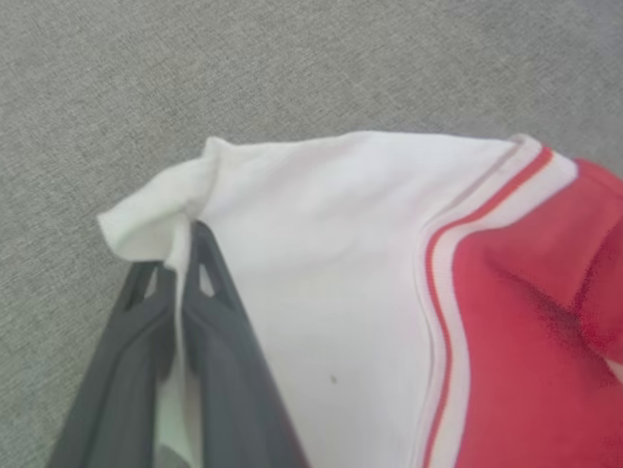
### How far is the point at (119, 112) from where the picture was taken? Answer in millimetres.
180 mm or so.

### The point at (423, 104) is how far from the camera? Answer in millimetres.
Close to 219 mm.

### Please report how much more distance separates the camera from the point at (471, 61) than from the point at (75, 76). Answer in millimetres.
by 55 mm

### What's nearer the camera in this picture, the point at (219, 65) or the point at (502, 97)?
The point at (219, 65) sits closer.

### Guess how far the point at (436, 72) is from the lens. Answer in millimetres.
Approximately 227 mm.

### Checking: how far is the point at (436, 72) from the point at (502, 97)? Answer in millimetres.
Just about 32 mm.

